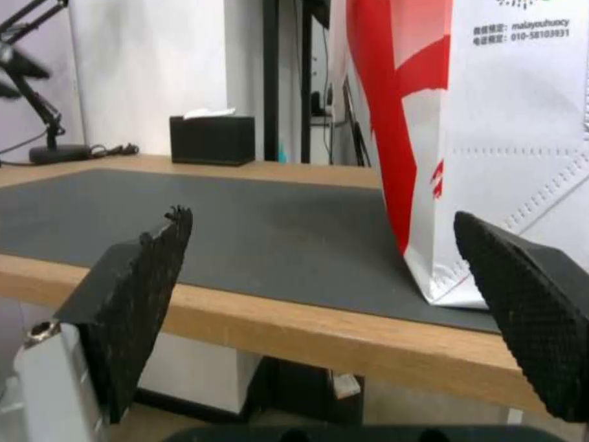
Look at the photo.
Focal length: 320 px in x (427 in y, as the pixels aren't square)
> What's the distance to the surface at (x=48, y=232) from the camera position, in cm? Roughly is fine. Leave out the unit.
42
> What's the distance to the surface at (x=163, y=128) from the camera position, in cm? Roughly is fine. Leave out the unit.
101
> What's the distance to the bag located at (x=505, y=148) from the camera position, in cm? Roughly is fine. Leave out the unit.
23
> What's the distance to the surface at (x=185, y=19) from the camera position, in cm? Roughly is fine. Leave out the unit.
93
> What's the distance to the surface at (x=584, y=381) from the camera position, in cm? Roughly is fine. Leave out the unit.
7
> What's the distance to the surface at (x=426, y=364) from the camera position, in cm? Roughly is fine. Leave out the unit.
23
